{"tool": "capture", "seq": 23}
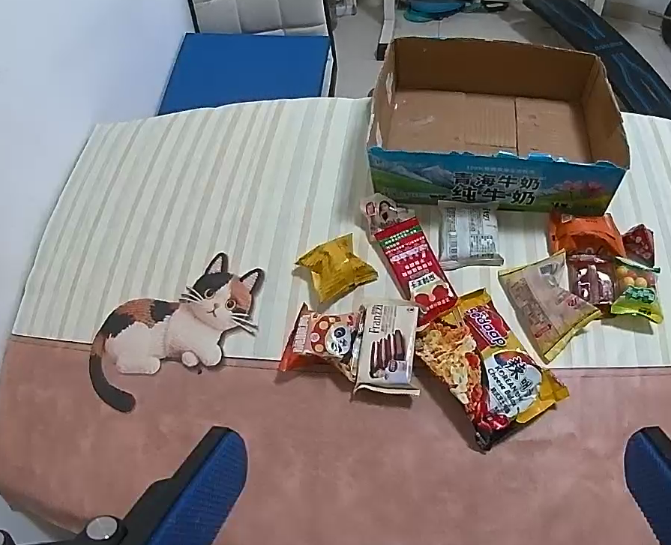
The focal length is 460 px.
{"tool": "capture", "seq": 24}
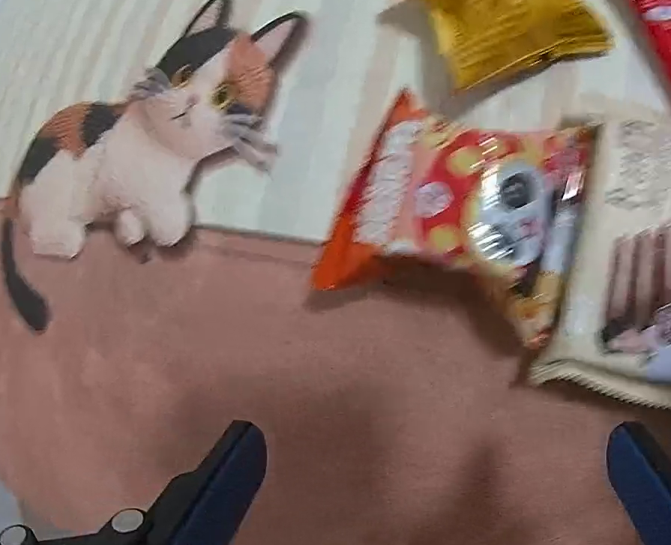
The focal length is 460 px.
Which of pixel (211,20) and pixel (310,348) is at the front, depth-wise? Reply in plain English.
Pixel (310,348).

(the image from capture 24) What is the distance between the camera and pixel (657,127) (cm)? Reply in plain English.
It's about 13.4 cm away.

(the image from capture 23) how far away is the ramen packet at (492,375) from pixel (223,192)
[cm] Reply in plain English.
Best guess: 45.7 cm.

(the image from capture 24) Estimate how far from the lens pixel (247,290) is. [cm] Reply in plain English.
Close to 20.0 cm.

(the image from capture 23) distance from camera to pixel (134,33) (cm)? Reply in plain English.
Maybe 89.1 cm.

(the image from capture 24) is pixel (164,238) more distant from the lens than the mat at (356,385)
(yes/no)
yes

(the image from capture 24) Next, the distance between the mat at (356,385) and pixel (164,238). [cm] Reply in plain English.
It's about 11.9 cm.

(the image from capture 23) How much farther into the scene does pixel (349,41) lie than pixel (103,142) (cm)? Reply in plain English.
My estimate is 112.9 cm.

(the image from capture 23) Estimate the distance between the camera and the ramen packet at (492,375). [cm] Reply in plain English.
Looks like 44.4 cm.

